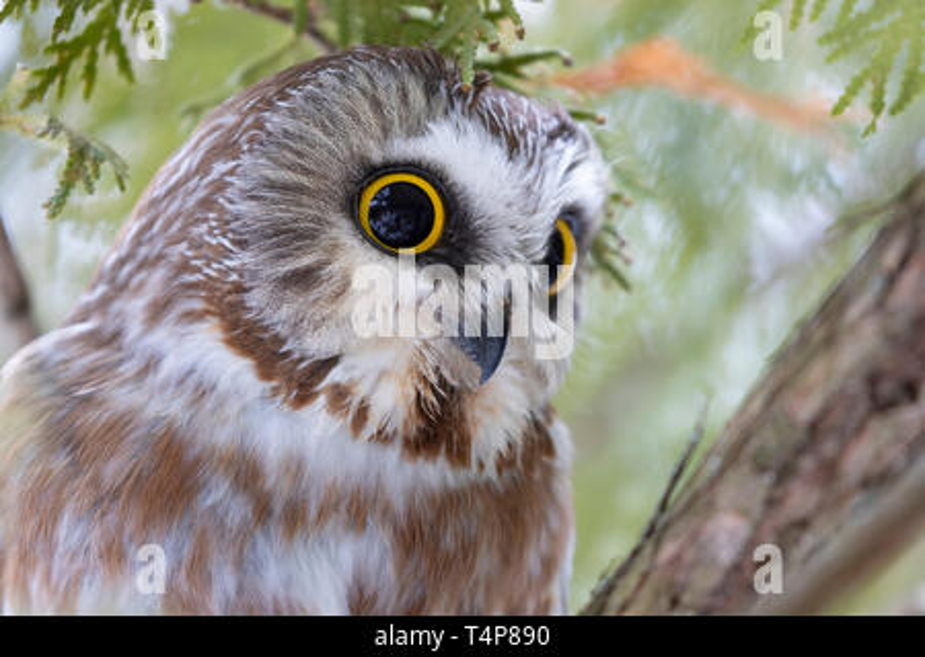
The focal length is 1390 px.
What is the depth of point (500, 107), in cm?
21.7
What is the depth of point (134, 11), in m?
0.209
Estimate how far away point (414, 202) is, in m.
0.205
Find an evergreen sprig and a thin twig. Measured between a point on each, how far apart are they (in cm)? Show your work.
Evergreen sprig: pixel (81, 165), depth ≈ 20.2 cm
Thin twig: pixel (654, 516), depth ≈ 21.1 cm
Difference across the image ≈ 9.9 cm
Depth difference = 21.1 − 20.2 = 0.9 cm
Straight-line distance = √(difference across the image² + depth difference²) = √(9.9² + 0.9²) = 9.9 cm
